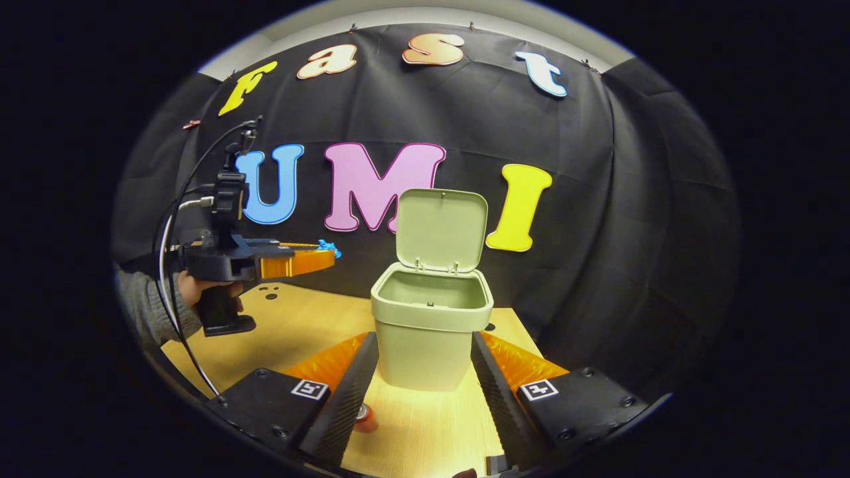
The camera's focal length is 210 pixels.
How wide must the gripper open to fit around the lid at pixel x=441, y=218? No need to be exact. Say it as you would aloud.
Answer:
nineteen centimetres
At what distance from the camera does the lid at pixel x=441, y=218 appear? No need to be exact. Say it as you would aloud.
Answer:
forty-five centimetres
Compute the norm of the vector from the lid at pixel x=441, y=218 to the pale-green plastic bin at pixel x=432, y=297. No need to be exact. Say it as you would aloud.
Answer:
twenty-three centimetres
